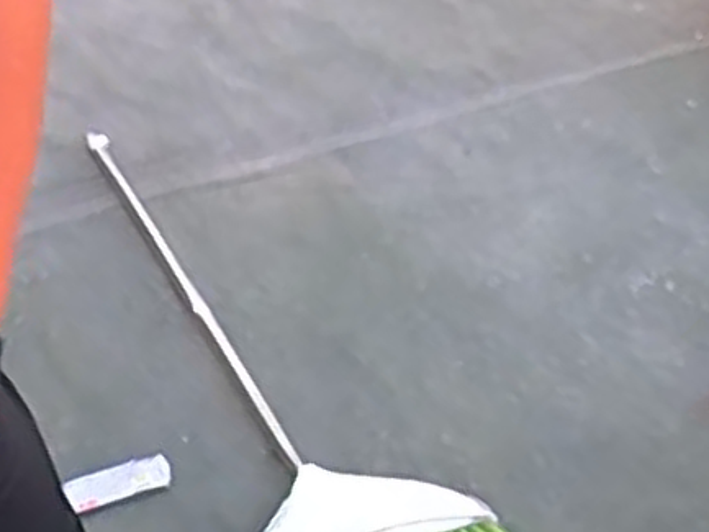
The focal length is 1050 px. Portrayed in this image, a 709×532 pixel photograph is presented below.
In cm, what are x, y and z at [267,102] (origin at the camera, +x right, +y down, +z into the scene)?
(-11.3, -21.6, 139.8)

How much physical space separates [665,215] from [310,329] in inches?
17.57

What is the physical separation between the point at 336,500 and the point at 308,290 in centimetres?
28.8

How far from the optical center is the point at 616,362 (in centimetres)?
108.0

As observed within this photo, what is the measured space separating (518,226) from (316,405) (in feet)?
1.110

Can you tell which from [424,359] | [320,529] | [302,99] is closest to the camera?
[320,529]

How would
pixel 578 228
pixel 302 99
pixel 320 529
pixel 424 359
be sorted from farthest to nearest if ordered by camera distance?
pixel 302 99 > pixel 578 228 > pixel 424 359 > pixel 320 529

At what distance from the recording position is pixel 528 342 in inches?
43.13

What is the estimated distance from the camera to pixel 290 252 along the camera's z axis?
4.014 ft

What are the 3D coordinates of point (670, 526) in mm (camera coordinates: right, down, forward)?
(297, 244, 960)

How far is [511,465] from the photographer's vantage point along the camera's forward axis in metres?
1.007

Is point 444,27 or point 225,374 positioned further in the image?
point 444,27

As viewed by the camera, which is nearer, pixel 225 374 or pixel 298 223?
pixel 225 374

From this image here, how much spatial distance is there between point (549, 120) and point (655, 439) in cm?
50.2

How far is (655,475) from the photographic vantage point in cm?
99.4

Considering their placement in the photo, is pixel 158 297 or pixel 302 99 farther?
pixel 302 99

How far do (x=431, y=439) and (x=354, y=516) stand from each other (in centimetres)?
12.9

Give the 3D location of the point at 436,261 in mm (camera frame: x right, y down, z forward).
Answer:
(94, -5, 1193)

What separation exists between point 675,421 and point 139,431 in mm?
542

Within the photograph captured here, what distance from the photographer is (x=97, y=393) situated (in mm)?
1125

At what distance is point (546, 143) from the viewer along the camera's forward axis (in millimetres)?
1336

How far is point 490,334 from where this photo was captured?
3.627 ft

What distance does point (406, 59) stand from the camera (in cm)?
144.1
